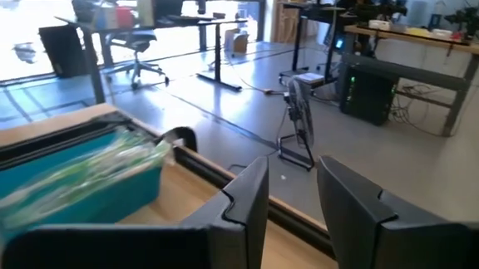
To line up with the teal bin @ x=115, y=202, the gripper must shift left.
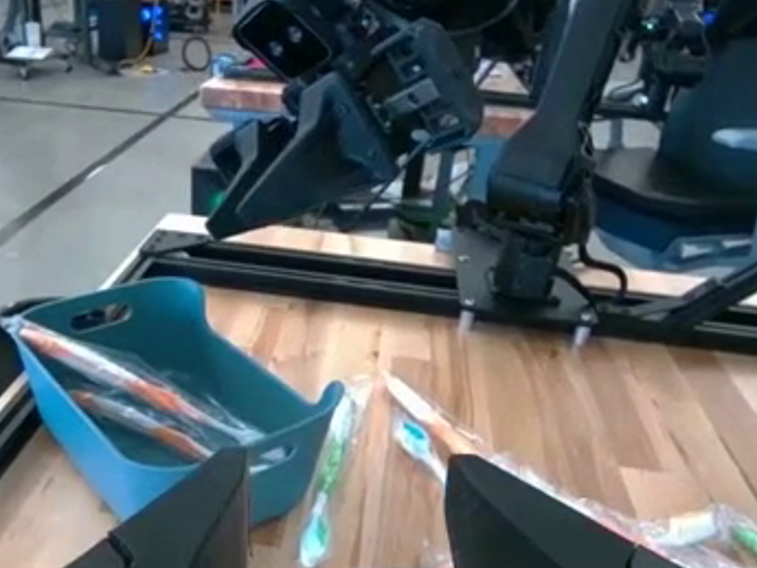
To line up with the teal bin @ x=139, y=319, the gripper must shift left.
